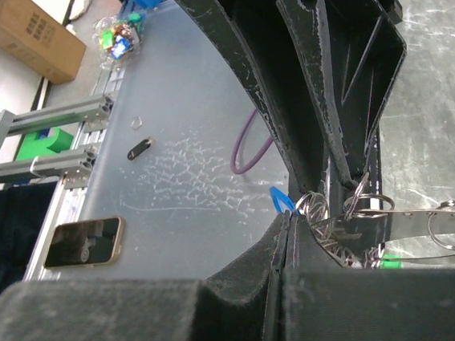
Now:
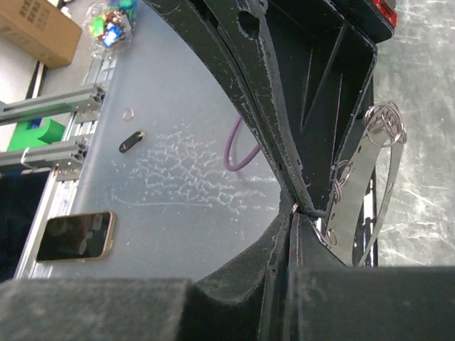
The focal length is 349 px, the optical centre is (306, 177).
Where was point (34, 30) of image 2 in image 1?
[40, 47]
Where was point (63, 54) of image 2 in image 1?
[67, 70]
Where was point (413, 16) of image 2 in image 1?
[414, 24]
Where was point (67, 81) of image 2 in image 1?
[70, 95]
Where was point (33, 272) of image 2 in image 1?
[41, 278]
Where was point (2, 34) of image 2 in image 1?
[8, 51]
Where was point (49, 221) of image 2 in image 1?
[57, 227]
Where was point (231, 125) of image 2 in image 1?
[238, 131]
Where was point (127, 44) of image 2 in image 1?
[135, 56]
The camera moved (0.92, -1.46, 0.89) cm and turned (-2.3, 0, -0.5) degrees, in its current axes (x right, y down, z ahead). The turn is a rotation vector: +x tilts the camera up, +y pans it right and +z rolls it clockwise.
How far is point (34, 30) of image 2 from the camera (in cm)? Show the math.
Match in image 1: (40, 47)
Lens distortion: small
With the camera's turn undone = (40, 47) rotated by (2.3, 0, 0.5) degrees = (37, 28)
Shift in x = 37 - 34 = 3 px, too small to triangulate
Depth ~ 206.7 cm
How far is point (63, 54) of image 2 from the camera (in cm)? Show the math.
Match in image 1: (67, 70)
Lens distortion: small
With the camera's turn undone = (67, 70) rotated by (2.3, 0, 0.5) degrees = (65, 52)
Shift in x = 65 - 63 = 2 px, too small to triangulate
Depth ~ 220.6 cm
